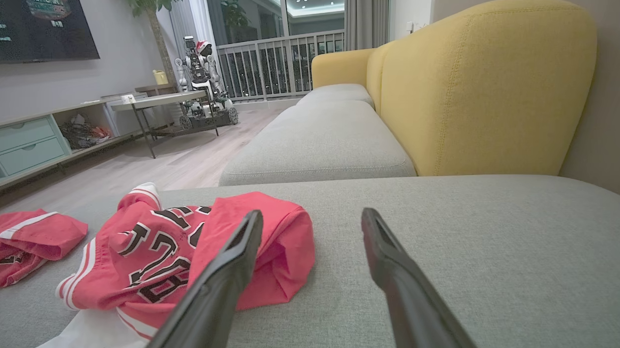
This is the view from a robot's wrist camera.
Question: depth from camera for the point at (574, 297)
(in centimeters)
Answer: 19.8

Question: From this vantage point, how far off is the point at (226, 16), in centimeters?
Answer: 393.2

Question: is the point at (311, 273) nearer to camera compared to the point at (444, 187)
Answer: Yes

